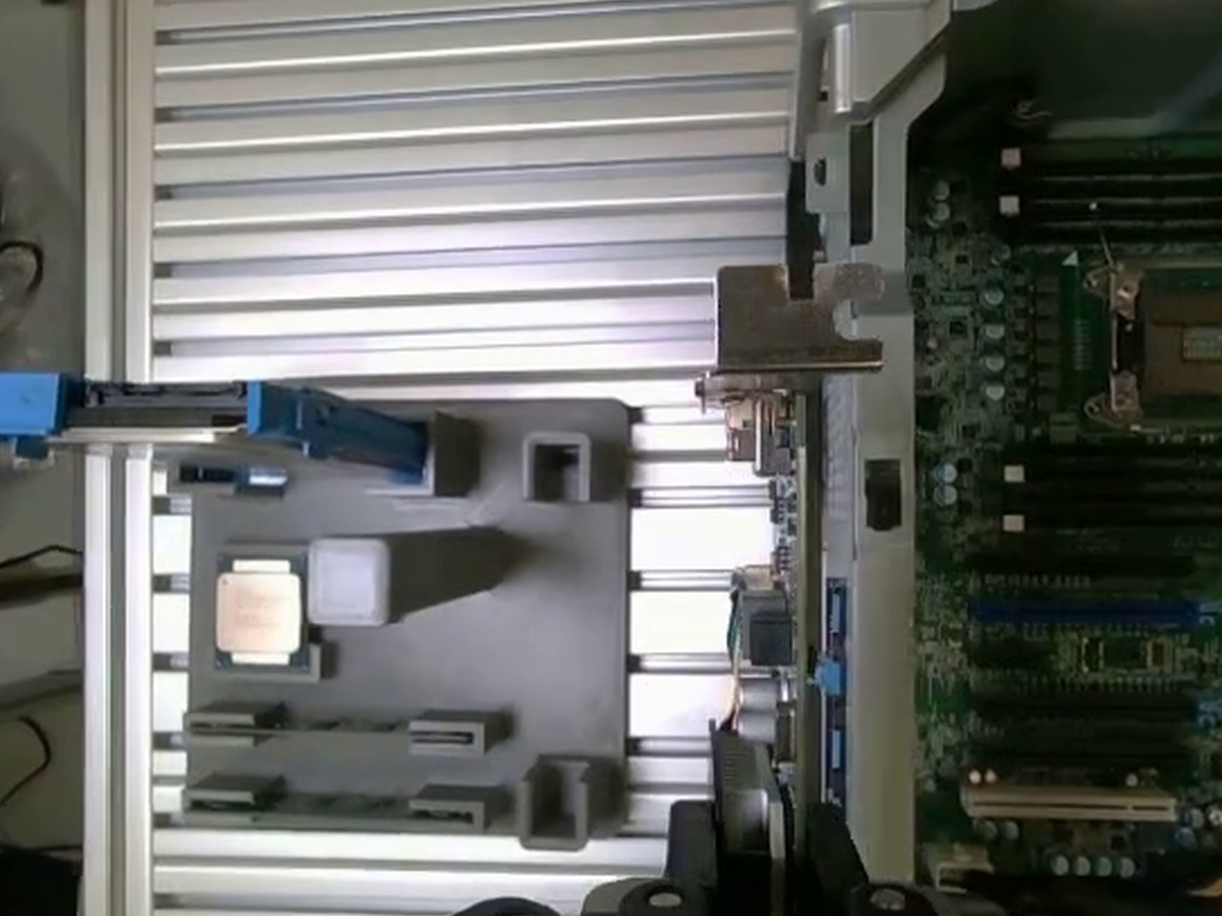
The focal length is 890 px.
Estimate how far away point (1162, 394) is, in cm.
38.1
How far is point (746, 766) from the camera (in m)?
0.134
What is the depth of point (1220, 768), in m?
0.377
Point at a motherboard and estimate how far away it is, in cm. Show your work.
Pixel: (1162, 327)
Endpoints: (1157, 140), (1157, 860)
Size in pixels = 860 - 140 = 720 px
Real size ≈ 31.2 cm
Distance from the camera = focal length * real size / size in pixels = 890 * 31.2 / 720 = 38.6 cm
